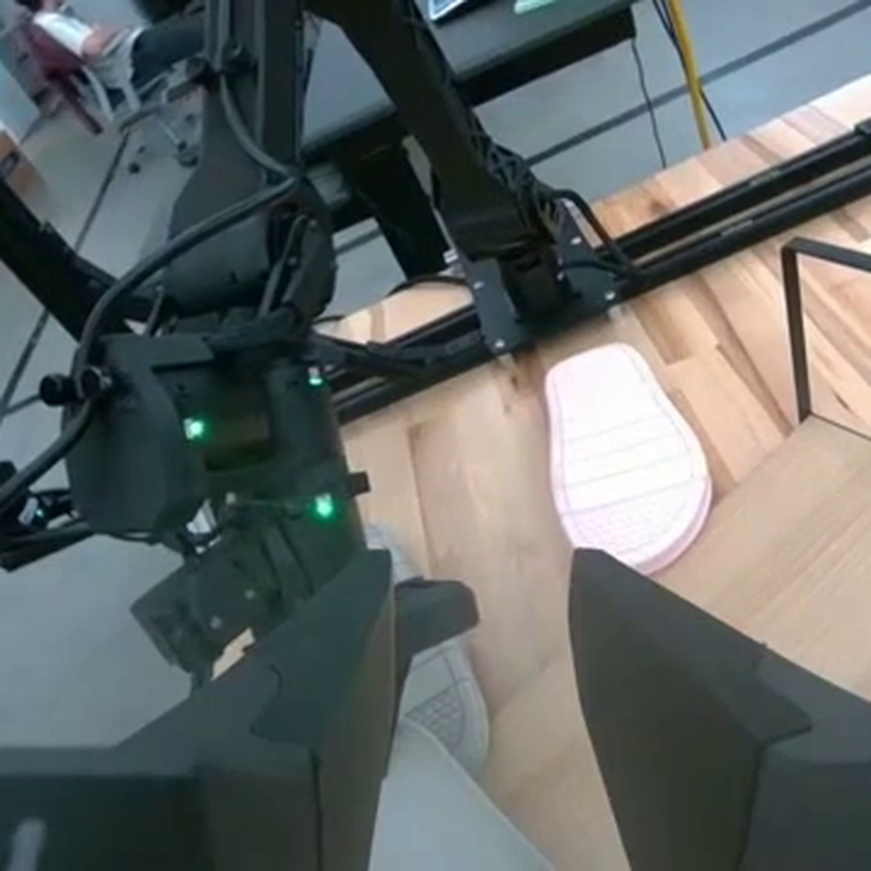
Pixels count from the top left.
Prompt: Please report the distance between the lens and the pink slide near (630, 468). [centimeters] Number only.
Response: 51.3

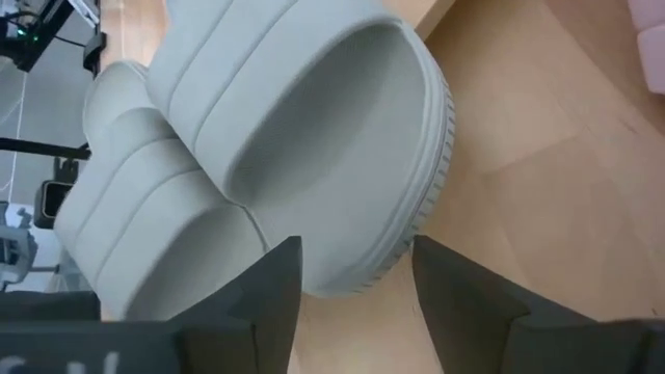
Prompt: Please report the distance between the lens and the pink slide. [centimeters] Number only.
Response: 12.2

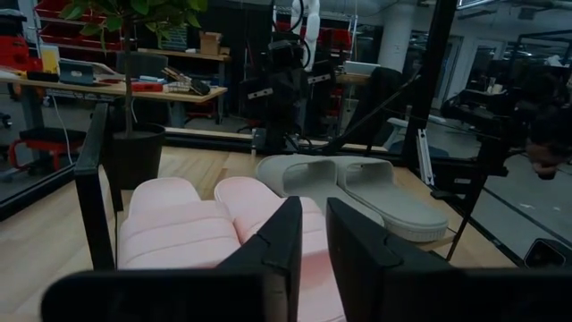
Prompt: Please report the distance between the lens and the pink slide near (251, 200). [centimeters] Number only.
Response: 34.5

